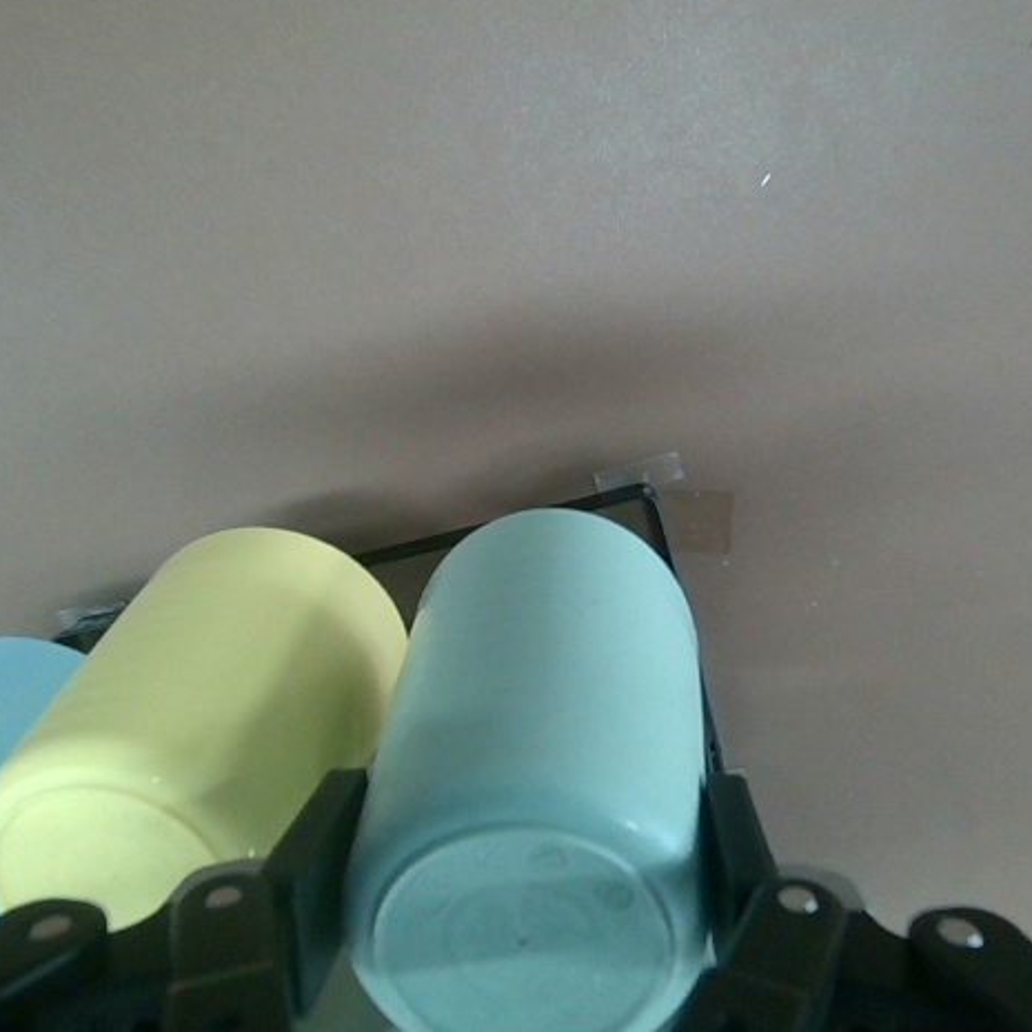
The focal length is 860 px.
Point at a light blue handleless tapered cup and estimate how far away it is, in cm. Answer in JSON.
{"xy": [527, 871], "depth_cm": 12.6}
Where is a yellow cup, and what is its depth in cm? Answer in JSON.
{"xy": [240, 682], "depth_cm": 17.4}
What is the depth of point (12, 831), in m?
0.155
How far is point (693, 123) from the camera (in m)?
0.266
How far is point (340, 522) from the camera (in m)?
0.306
